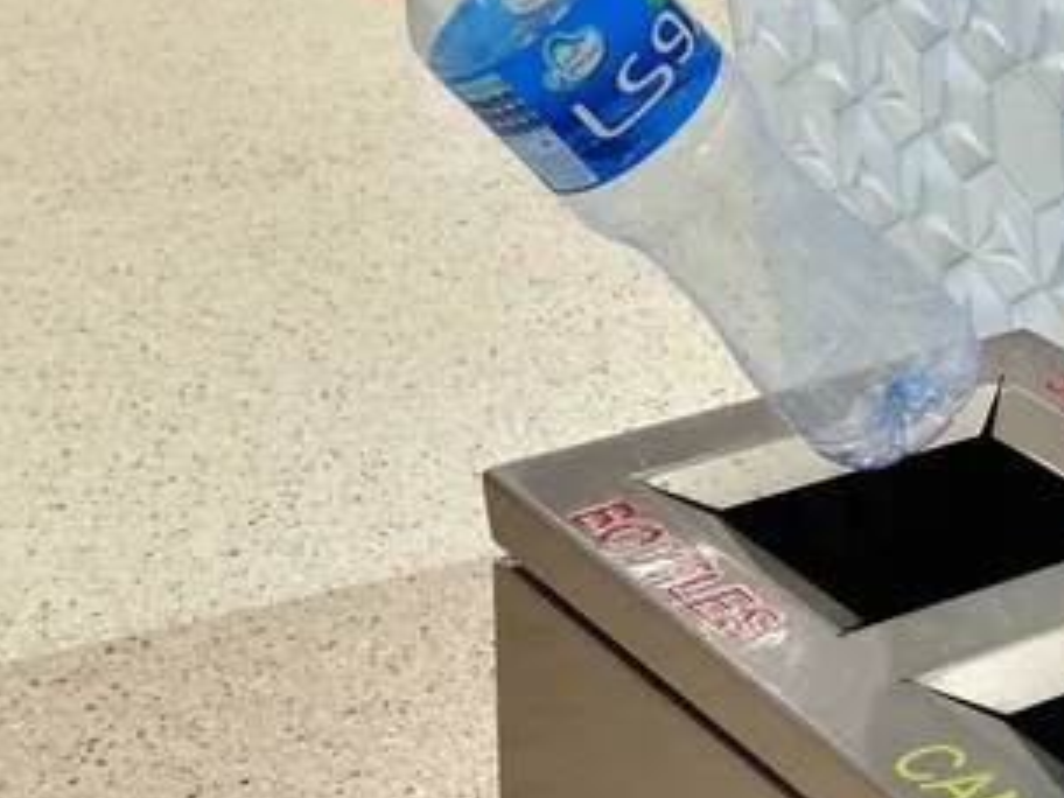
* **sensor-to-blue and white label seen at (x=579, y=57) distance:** 35.1 in.
